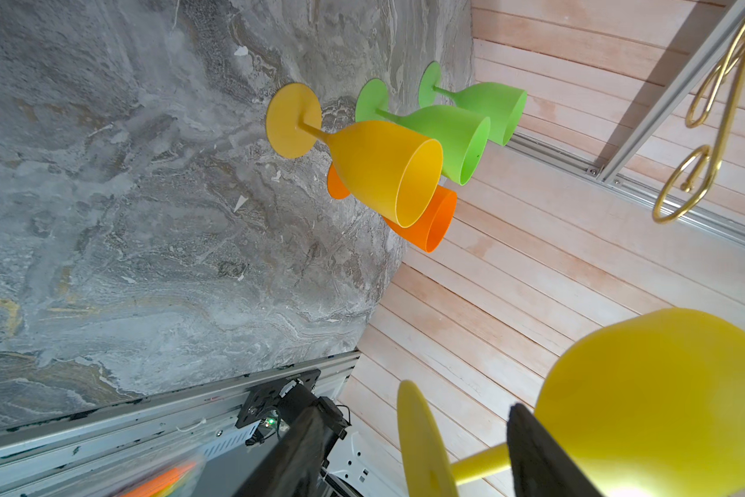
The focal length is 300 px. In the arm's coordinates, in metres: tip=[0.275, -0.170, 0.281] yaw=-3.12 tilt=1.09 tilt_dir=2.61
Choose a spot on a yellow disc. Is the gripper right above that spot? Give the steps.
Yellow disc: at (295, 106)
Going straight down, the gripper lands at: (34, 142)
Error right in the picture ≈ 0.175 m
Error up in the picture ≈ -0.064 m (measured in the arm's xy plane; from this camera angle, the point appears above the landing spot)
Picture right, in the arm's axes = (cos(yaw), sin(yaw)) = (cos(-3.12), sin(-3.12)) = (-1.000, -0.022)
Picture up, in the arm's axes = (-sin(yaw), cos(yaw)) = (0.022, -1.000)
Move = error right × picture right + error up × picture up = 0.175 × (-1.000, -0.022) + (-0.064) × (0.022, -1.000) = (-0.176, 0.060) m
Goal = tip + move = (0.275, -0.170) + (-0.176, 0.060) = (0.099, -0.110) m
Length of the move = √((-0.176)² + 0.060²) = 0.186 m
Lined up (within 0.02 m)? 0.186 ≥ 0.02, so no
